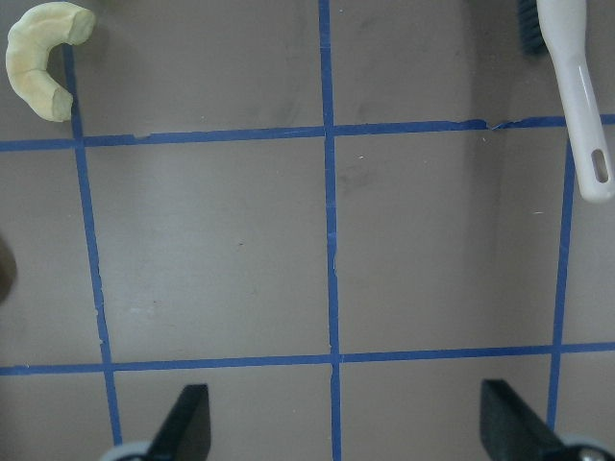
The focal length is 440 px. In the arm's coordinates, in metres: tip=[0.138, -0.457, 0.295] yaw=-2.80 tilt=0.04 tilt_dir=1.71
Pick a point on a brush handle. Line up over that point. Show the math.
Brush handle: pixel (562, 18)
Going straight down, the gripper lands at: (324, 249)
Error right in the picture: about 0.198 m
Error up in the picture: about 0.200 m
Picture right, in the arm's axes = (cos(yaw), sin(yaw)) = (cos(-2.80), sin(-2.80)) = (-0.942, -0.335)
Picture up, in the arm's axes = (-sin(yaw), cos(yaw)) = (0.335, -0.942)
Move = error right * picture right + error up * picture up = 0.198 * (-0.942, -0.335) + 0.200 * (0.335, -0.942) = (-0.120, -0.255) m
Target = tip + move = (0.138, -0.457) + (-0.120, -0.255) = (0.018, -0.712) m
Distance to move = sqrt((-0.120)^2 + (-0.255)^2) = 0.282 m
Lined up before moving (within 0.02 m)? 0.282 >= 0.02, so no
